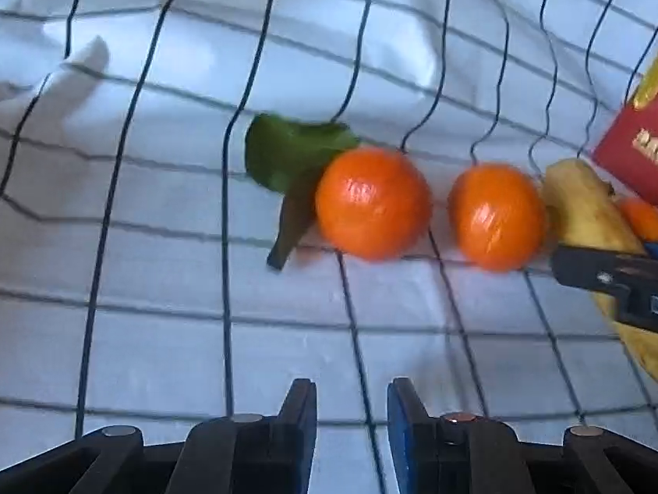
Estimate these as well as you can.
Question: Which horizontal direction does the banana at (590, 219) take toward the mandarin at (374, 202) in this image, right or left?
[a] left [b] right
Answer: [a]

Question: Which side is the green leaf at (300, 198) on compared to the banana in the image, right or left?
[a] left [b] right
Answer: [a]

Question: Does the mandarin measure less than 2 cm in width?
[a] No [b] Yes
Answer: [a]

